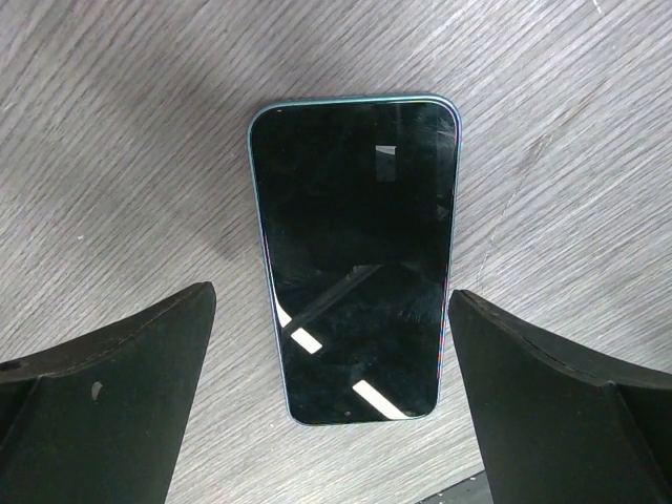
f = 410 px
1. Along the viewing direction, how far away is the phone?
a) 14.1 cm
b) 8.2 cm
a
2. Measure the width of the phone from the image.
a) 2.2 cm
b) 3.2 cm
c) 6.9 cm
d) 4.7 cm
c
